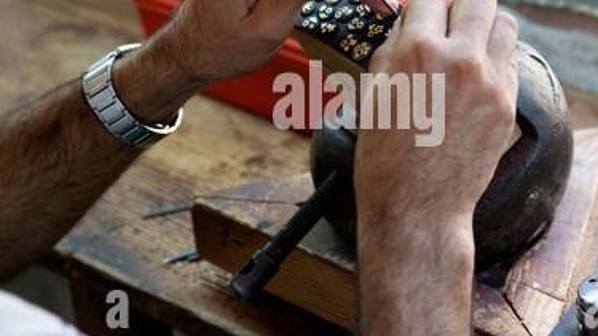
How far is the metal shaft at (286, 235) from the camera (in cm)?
88.5
